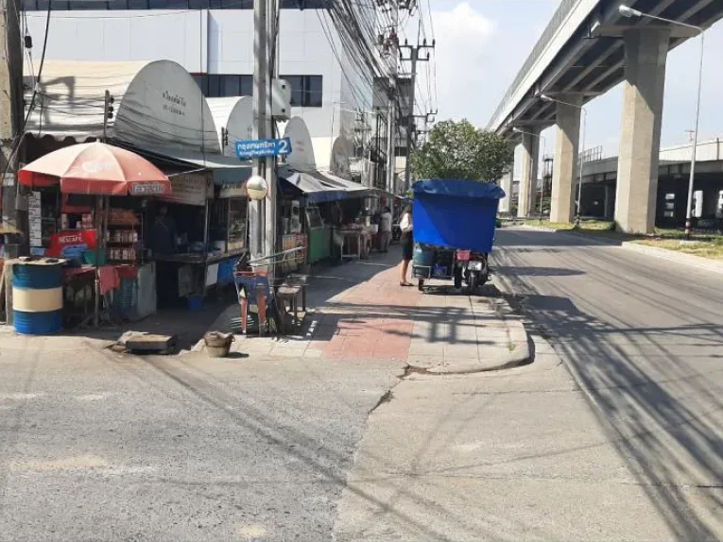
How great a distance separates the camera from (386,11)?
25532 mm

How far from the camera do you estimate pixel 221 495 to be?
4.19 meters

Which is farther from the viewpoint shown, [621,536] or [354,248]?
[354,248]

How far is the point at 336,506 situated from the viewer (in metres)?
4.05

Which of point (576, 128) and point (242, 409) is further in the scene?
point (576, 128)

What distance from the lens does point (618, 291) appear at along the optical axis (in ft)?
50.7

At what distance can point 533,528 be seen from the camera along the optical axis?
12.5 feet

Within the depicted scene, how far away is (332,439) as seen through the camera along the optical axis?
531 centimetres

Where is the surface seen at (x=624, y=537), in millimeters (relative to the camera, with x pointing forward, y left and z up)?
(3718, -1491, -1515)

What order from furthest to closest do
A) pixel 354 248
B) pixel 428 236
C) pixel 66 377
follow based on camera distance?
pixel 354 248 → pixel 428 236 → pixel 66 377

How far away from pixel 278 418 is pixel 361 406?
34.8 inches

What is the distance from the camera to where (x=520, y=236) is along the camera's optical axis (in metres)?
42.7

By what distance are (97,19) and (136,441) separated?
40.9 meters

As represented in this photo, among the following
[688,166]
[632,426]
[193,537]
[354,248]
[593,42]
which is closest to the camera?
[193,537]

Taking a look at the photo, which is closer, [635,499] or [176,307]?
[635,499]

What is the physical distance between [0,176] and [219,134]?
6.02m

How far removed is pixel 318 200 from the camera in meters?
15.3

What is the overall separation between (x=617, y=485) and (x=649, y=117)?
3924 centimetres

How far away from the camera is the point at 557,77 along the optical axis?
177ft

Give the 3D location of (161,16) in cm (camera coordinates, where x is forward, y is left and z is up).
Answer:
(3921, 1200, 1525)

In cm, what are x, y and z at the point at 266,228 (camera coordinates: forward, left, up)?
(1019, 148, 65)

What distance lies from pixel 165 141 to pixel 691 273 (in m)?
16.4

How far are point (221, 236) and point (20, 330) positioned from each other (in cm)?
477
